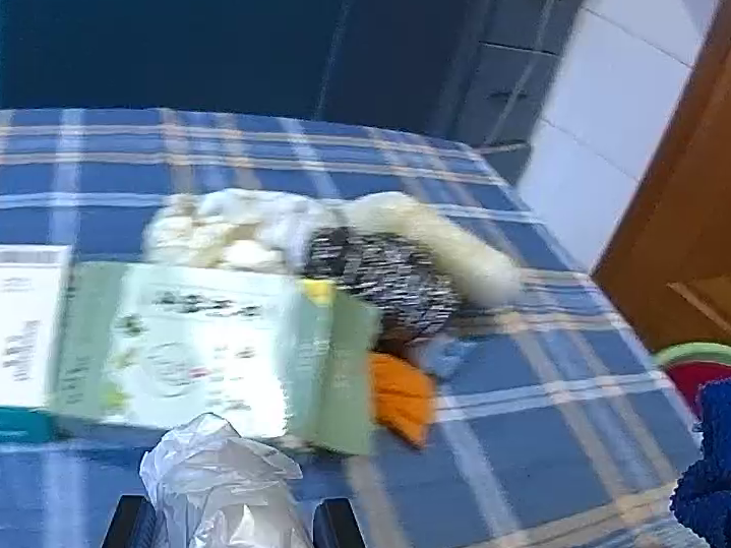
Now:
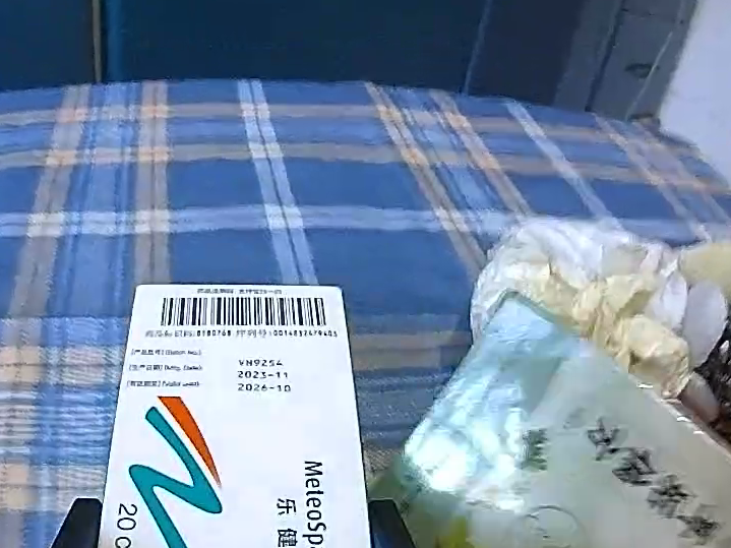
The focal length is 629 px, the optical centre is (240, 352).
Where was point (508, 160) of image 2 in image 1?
[262, 160]
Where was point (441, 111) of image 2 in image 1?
[220, 127]
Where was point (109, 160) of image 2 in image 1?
out of view
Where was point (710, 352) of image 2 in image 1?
[305, 259]
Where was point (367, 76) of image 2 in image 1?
[217, 105]
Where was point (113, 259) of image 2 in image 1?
out of view
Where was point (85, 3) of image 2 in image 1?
out of view
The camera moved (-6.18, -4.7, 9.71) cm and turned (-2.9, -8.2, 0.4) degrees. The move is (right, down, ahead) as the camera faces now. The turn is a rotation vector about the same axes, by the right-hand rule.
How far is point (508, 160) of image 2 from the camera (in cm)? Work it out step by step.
In image 1: (262, 160)
Lens distortion: too large to triangulate
Estimated depth ≈ 26.9 cm
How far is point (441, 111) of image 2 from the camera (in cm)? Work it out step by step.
In image 1: (220, 127)
Lens distortion: too large to triangulate
Estimated depth ≈ 29.6 cm
